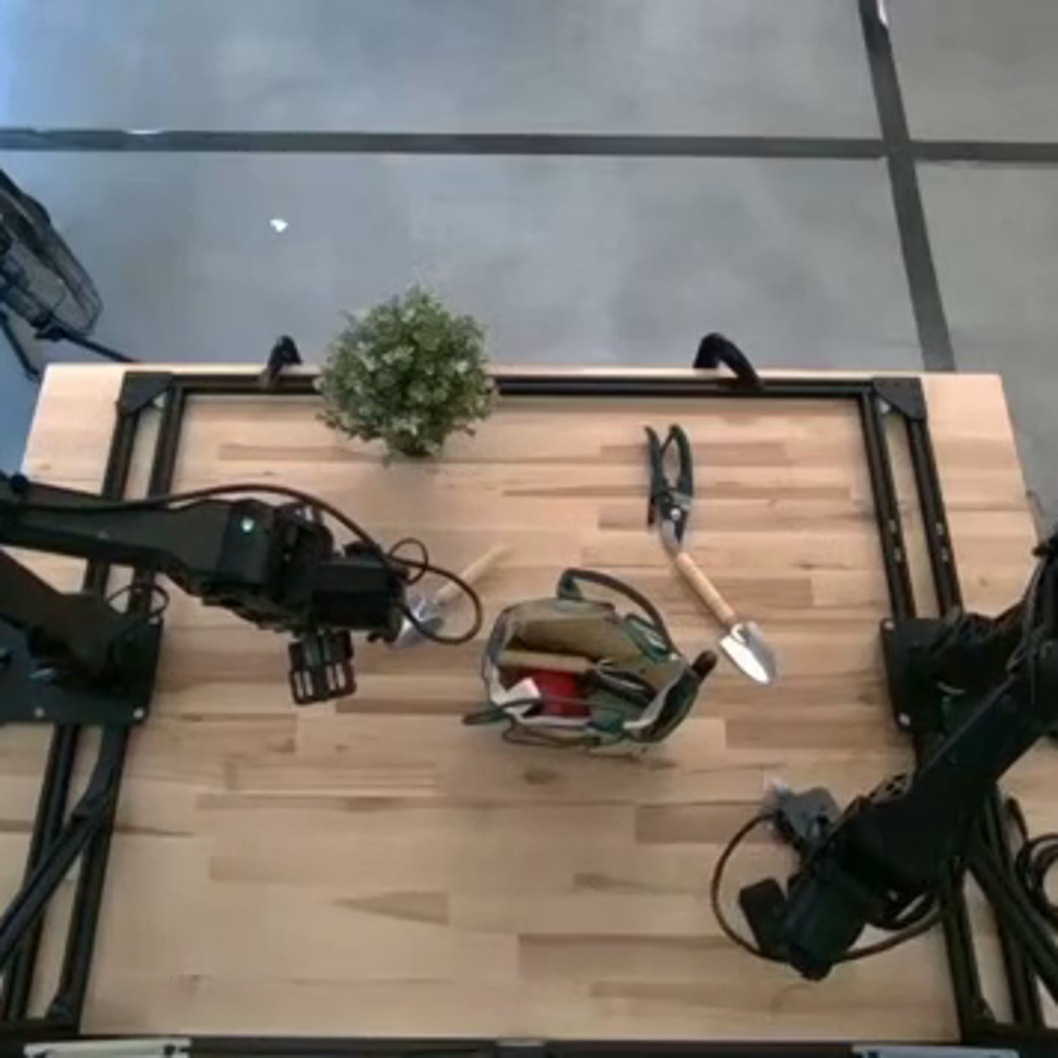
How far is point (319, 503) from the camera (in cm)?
86.5
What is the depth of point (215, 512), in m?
0.683
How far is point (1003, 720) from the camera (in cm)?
66.1
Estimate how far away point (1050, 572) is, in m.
0.668
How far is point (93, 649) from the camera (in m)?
0.912
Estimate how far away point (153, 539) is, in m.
0.669
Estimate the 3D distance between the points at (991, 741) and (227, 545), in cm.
55.9
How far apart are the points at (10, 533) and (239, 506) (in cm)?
15.3
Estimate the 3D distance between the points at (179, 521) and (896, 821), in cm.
57.1
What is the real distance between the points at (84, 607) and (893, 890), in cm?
74.9
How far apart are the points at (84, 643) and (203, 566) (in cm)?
30.1
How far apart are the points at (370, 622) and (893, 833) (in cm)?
42.5
